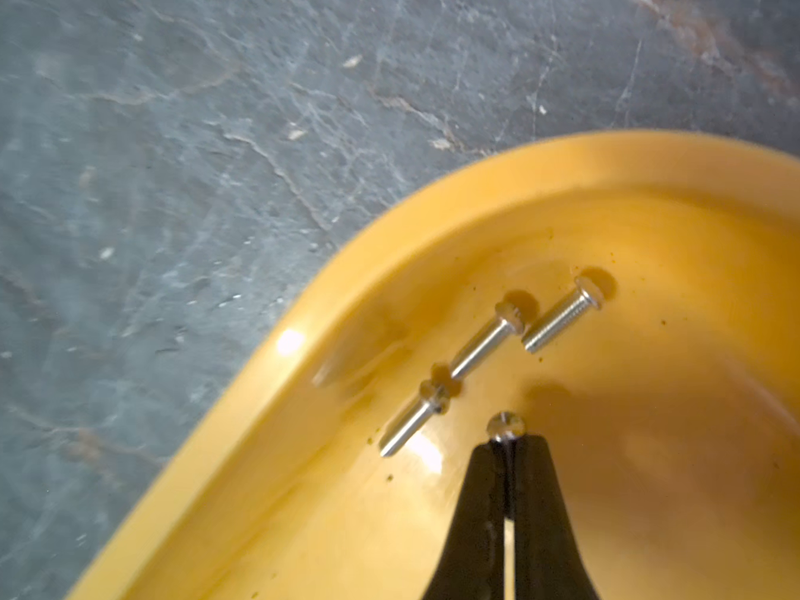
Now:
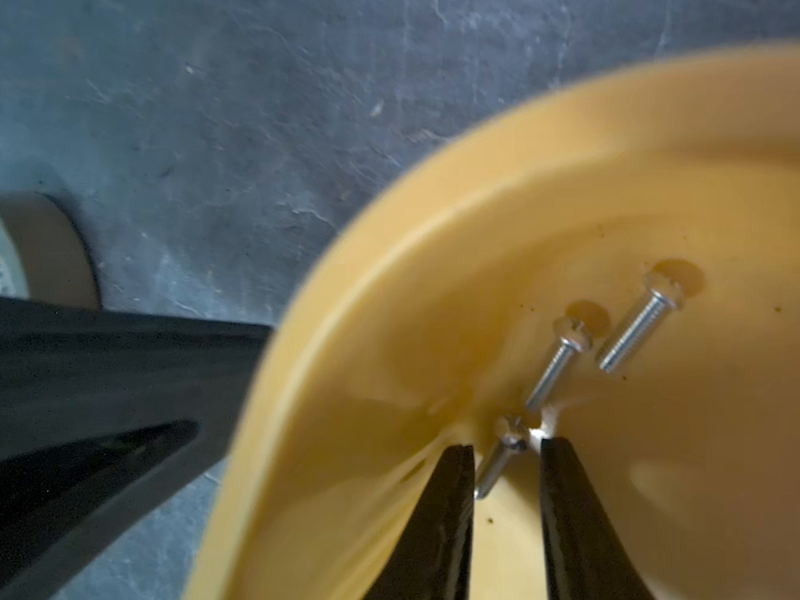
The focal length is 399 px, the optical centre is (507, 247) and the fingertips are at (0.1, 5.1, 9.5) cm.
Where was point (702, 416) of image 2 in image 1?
[592, 397]
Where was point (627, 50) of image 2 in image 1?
[596, 92]
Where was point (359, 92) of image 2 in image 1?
[336, 38]
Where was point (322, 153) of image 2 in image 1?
[276, 85]
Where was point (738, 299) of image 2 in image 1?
[638, 310]
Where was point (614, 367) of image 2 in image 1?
[536, 349]
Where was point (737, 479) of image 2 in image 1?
[607, 448]
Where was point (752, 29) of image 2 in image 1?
[687, 108]
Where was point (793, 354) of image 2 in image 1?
[665, 358]
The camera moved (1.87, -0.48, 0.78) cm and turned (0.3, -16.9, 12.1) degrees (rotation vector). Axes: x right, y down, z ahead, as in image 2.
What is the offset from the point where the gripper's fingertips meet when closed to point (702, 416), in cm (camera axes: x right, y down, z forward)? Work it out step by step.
In image 1: (592, 397)
Lens distortion: small
With the camera's turn undone = (592, 397) rotated by (-0.3, 16.9, -12.1) degrees = (763, 382)
Disparity in x = 763 - 702 = 61 px
Pixels from centre = 763 - 507 = 256 px
Depth = (focal length * move right - pixels from centre * move ahead) / disparity = (399 * 1.87 - 256 * 0.78) / 61 = (746.13 - 199.68) / 61 = 546.45 / 61 = 9.0 cm
Right of the camera ≈ 4.4 cm
Down from the camera ≈ 3.5 cm
Offset = (right, down, depth) - fingertips = (4.4, 3.5, 9.0) - (0.1, 5.1, 9.5) = (4.3, -1.6, -0.5) cm
Between the fingers? maybe
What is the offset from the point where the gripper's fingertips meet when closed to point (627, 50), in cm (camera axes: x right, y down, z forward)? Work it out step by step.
In image 1: (596, 92)
Lens distortion: small
With the camera's turn undone = (596, 92) rotated by (-0.3, 16.9, -12.1) degrees = (691, 48)
Disparity in x = 691 - 627 = 64 px
Pixels from centre = 691 - 507 = 184 px
Depth = (focal length * move right - pixels from centre * move ahead) / disparity = (399 * 1.87 - 184 * 0.78) / 64 = (746.13 - 143.52) / 64 = 602.61 / 64 = 9.4 cm
Right of the camera ≈ 2.8 cm
Down from the camera ≈ -4.3 cm
Offset = (right, down, depth) - fingertips = (2.8, -4.3, 9.4) - (0.1, 5.1, 9.5) = (2.7, -9.4, -0.1) cm
Between the fingers? no
